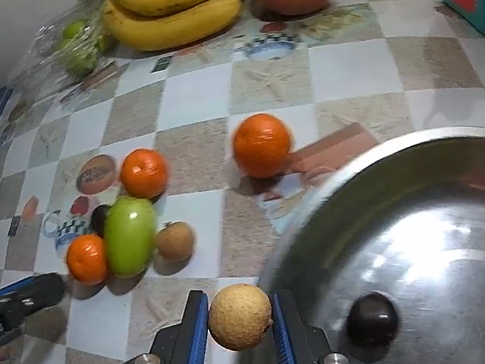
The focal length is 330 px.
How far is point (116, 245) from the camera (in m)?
0.21
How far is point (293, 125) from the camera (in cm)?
22.5
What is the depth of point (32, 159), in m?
0.35
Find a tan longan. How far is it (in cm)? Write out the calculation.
Position in the image: (239, 315)
Edges: (240, 282), (240, 351)
Size in the image = 351 − 282 = 69 px
Real size ≈ 2.5 cm
Depth = focal length × real size ÷ size in the image = 330 × 2.5 ÷ 69 = 12.0 cm
